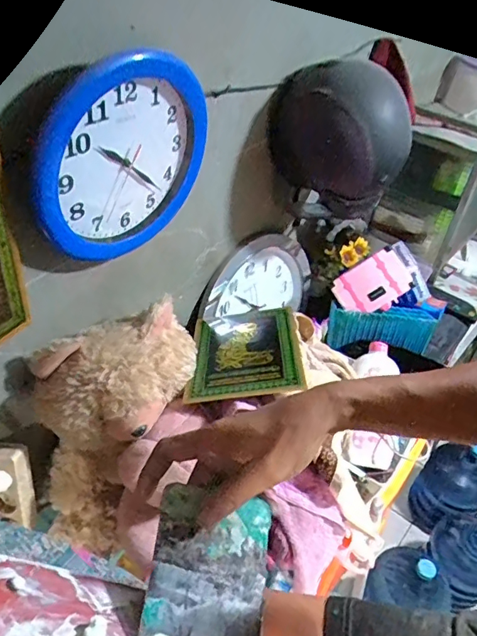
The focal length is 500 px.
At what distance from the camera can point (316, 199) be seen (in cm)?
103.3

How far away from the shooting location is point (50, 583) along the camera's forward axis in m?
0.32

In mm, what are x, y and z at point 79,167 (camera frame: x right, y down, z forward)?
(-197, -187, 619)

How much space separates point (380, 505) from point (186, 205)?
26.89 inches

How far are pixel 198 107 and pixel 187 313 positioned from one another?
0.43 meters

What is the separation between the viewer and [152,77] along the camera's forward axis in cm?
62.1

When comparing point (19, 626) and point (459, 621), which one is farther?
point (459, 621)

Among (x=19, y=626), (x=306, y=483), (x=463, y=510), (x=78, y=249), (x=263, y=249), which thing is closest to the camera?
(x=19, y=626)

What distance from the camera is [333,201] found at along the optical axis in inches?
40.14

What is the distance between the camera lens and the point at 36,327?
2.384 ft

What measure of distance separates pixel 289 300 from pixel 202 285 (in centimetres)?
33.2

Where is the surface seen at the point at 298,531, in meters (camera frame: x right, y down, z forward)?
(0.097, 0.347, 0.812)

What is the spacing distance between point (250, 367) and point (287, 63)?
53.3cm

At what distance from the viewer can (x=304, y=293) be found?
4.291 ft

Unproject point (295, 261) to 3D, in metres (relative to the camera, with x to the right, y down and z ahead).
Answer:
(0.138, -0.137, 1.216)

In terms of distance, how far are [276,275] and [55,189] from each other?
0.67 metres

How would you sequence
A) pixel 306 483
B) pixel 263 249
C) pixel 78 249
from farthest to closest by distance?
pixel 263 249, pixel 306 483, pixel 78 249

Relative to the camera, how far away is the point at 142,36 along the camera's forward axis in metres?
0.60

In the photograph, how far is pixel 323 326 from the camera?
113.6 cm

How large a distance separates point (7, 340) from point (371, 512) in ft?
2.39

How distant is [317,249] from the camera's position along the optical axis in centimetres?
122.0

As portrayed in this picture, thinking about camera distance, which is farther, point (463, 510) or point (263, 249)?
point (463, 510)

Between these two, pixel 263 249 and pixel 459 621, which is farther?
pixel 263 249
